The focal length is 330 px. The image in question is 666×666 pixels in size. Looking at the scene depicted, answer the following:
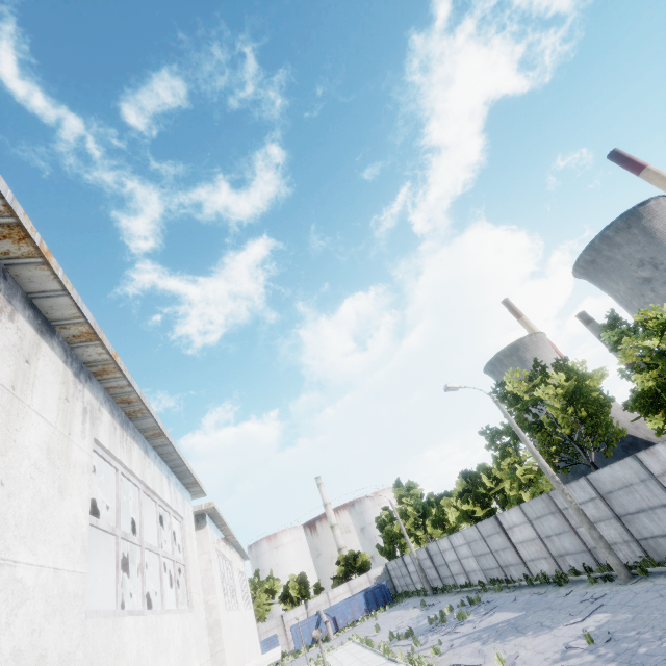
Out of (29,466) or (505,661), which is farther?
(505,661)

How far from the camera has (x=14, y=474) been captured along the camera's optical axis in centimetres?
296

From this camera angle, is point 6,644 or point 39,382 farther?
point 39,382

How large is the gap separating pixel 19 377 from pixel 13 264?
3.96 ft

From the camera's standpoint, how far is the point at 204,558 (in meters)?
11.7

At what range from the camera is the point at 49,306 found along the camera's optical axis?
403 cm

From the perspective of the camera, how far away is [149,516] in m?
9.94

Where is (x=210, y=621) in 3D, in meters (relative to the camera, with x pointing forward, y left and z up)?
(10.70, 3.93, -9.27)

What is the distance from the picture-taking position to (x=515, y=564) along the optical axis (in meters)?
21.8

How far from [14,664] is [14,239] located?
3618mm

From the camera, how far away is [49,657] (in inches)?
113

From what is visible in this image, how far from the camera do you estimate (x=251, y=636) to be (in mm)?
18422

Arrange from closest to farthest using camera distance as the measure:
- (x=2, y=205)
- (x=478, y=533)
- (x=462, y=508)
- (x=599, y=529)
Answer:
(x=2, y=205) → (x=599, y=529) → (x=478, y=533) → (x=462, y=508)

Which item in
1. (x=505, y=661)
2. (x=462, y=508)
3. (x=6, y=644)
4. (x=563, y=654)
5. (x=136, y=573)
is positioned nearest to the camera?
(x=6, y=644)

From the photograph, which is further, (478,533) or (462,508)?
(462,508)

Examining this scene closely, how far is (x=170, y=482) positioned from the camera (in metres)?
8.38

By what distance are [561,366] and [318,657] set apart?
29789 mm

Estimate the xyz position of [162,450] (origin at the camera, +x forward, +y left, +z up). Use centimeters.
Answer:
(772, 394, -271)

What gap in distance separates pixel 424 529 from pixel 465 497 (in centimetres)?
1168

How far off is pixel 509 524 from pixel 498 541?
2.16m

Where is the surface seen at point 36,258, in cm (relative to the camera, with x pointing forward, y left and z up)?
(355, 315, 79)

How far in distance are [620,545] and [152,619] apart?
19.3 m

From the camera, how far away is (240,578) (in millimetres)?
20672
